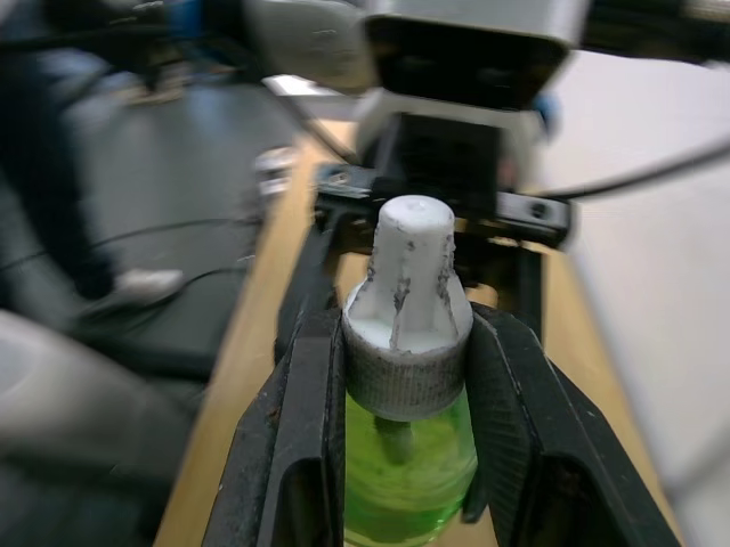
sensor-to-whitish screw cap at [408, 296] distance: 8.2 cm
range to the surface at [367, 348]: 8.3 cm
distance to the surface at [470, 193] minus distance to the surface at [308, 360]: 5.9 cm
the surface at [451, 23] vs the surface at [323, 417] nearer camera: the surface at [323, 417]
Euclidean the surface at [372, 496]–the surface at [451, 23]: 11.2 cm
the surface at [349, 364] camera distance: 8.8 cm
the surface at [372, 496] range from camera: 11.0 cm
